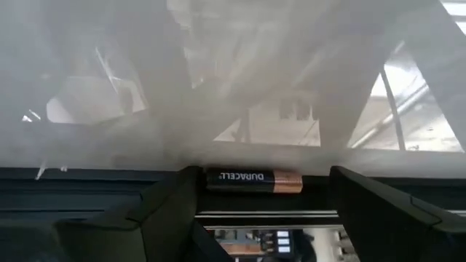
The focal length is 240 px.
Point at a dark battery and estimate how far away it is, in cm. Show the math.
Location: (227, 180)
Opposite edges: (206, 179), (302, 182)
Size in pixels = sqrt((302 - 206)**2 + (182 - 179)**2) = 96 px
Physical size ~ 4.3 cm
Depth = focal length * physical size / size in pixels = 240 * 4.3 / 96 = 10.8 cm
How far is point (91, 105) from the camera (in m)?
0.072
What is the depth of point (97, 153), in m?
0.094
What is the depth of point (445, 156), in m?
0.109
